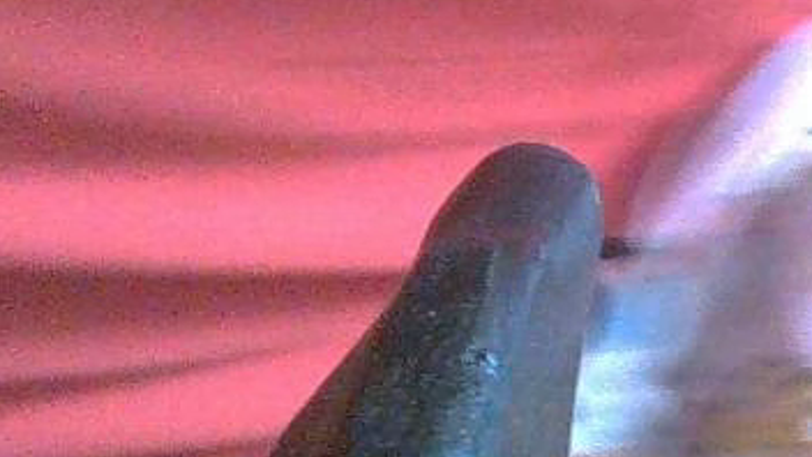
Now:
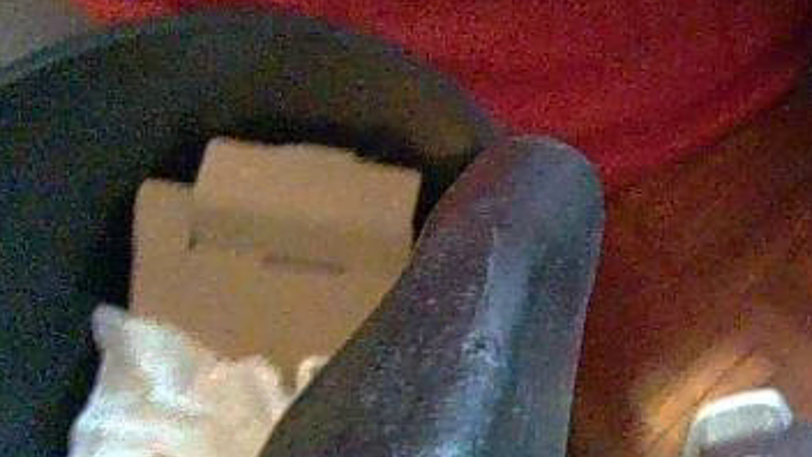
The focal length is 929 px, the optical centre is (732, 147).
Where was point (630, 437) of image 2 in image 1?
out of view
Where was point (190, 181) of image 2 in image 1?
out of view
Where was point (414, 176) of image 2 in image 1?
out of view
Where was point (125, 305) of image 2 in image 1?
out of view
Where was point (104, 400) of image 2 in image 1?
out of view
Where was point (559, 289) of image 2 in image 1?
on the gripper
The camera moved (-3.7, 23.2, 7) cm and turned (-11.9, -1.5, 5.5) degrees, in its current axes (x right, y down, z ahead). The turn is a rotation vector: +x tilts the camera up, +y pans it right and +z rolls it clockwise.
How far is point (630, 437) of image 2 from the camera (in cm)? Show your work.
Same point in image 1: out of view, so can't triangulate
Depth by eye: about 60.3 cm
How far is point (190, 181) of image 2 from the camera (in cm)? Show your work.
Same point in image 1: out of view, so can't triangulate
Depth by eye: about 46.4 cm
